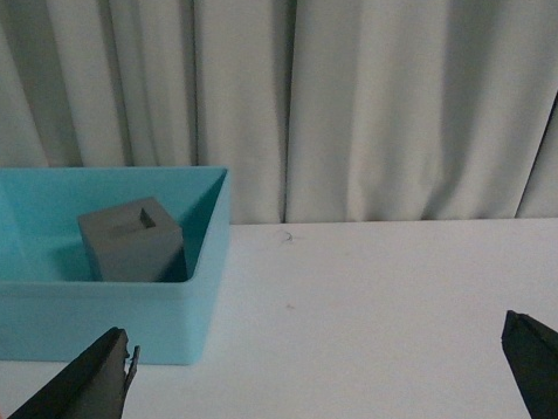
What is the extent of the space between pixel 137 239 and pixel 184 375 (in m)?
0.143

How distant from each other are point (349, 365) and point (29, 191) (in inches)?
18.03

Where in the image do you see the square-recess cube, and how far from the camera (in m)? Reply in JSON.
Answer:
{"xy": [131, 242], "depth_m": 0.465}

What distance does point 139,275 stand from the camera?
484mm

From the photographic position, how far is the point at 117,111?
0.573m

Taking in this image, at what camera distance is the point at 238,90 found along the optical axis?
0.556m

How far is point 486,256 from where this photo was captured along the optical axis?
23.39 inches

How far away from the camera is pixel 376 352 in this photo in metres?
0.453

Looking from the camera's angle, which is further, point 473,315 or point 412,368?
point 473,315

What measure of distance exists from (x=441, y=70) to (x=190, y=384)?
443 mm

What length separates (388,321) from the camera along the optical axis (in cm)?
49.1

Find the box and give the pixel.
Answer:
(38,304)

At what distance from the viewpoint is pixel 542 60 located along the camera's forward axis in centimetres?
53.9

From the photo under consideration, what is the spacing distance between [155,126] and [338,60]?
0.761ft

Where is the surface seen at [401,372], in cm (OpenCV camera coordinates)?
(11.4, 15.2, 43.1)

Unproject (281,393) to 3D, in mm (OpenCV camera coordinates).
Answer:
(2, 164, 409)

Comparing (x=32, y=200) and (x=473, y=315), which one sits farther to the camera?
(x=32, y=200)

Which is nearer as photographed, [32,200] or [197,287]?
[197,287]

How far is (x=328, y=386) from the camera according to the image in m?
0.416
